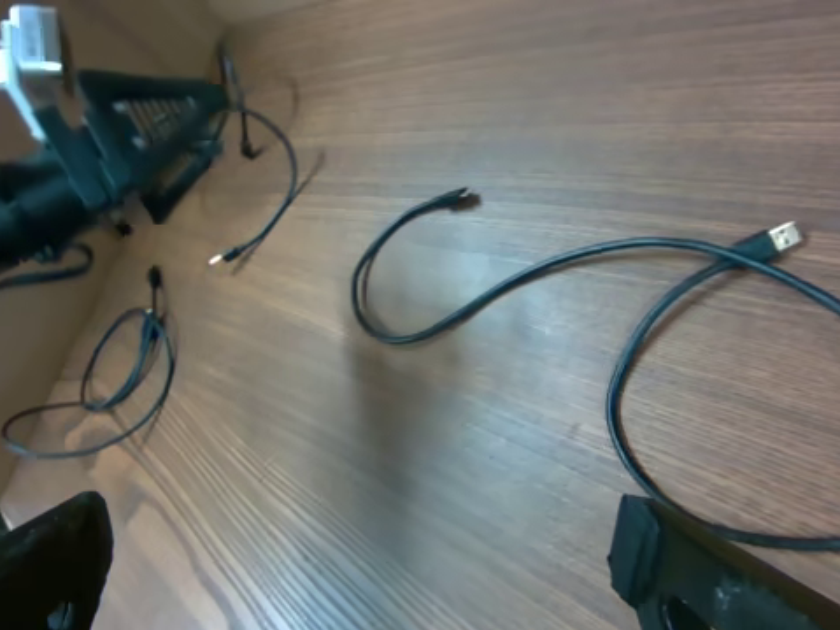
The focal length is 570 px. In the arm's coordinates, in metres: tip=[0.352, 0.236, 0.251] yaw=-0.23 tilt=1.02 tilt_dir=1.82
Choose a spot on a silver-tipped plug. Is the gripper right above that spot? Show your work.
Silver-tipped plug: at (781, 236)
Where the gripper would land: (678, 560)
Offset right in the picture ~ 0.084 m
Offset up in the picture ~ 0.160 m
Picture right, in the arm's axes = (cos(yaw), sin(yaw)) = (cos(-0.23), sin(-0.23)) = (0.974, -0.228)
Picture up, in the arm's axes = (-sin(yaw), cos(yaw)) = (0.228, 0.974)
Move = offset right * picture right + offset up * picture up = 0.084 * (0.974, -0.228) + 0.160 * (0.228, 0.974) = (0.118, 0.137) m
New position = tip + move = (0.352, 0.236) + (0.118, 0.137) = (0.470, 0.373) m
Length of the move = sqrt(0.118**2 + 0.137**2) = 0.181 m
Lined up (within 0.02 m)? 0.181 >= 0.02, so no
